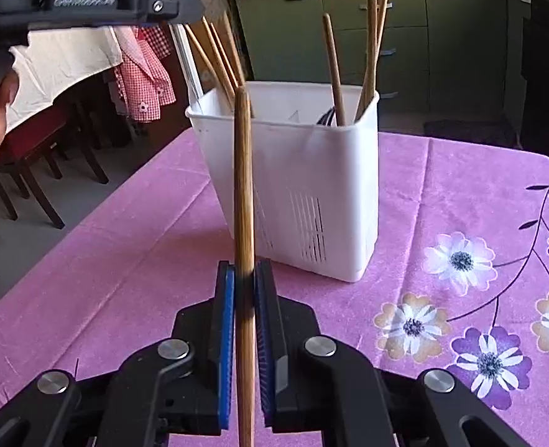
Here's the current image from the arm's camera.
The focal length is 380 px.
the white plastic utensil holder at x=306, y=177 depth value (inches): 10.5
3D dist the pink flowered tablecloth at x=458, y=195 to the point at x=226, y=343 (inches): 14.7
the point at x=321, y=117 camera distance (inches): 11.4
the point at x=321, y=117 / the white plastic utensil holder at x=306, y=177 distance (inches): 2.2
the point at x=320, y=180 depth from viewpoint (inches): 10.4
